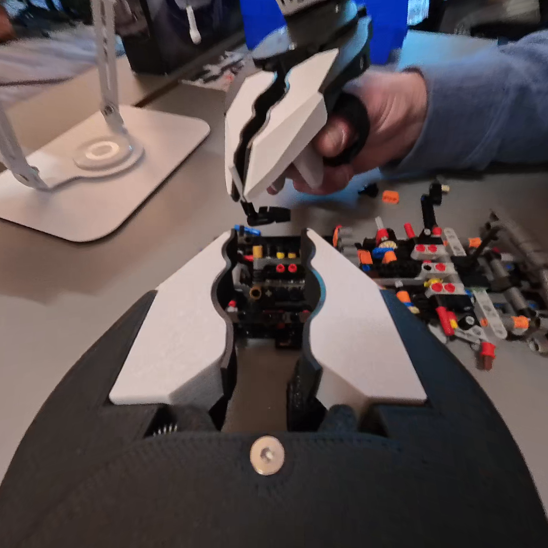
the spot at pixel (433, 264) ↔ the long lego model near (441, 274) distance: 0.8 cm
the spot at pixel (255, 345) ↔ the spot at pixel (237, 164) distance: 11.6 cm
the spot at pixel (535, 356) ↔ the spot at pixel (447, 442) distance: 19.0 cm
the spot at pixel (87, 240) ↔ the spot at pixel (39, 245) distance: 4.3 cm
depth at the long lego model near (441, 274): 18.5 cm
